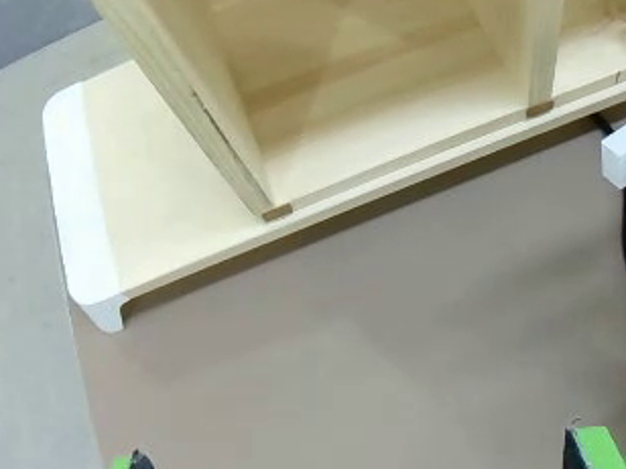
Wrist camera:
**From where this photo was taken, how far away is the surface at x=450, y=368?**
Its depth is about 49.3 centimetres.

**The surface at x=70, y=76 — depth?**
About 170.2 centimetres from the camera.

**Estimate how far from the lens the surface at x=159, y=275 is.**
50.9 centimetres, roughly.

